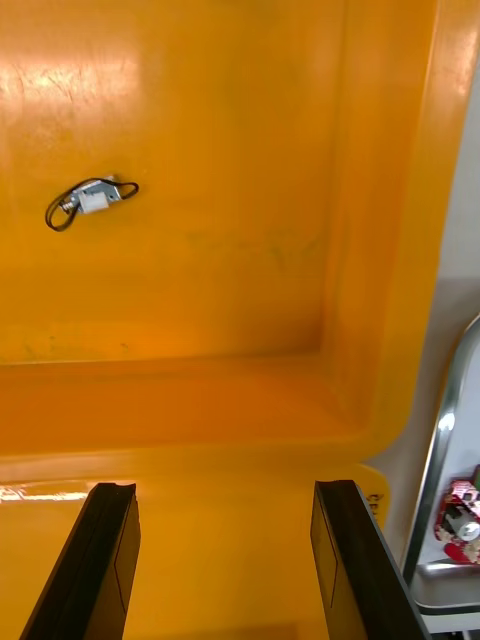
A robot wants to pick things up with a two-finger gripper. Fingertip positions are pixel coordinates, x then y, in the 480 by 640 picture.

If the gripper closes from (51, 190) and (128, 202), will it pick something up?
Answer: No

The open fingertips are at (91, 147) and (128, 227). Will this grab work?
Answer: Yes

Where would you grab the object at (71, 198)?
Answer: [[74, 158], [105, 232]]

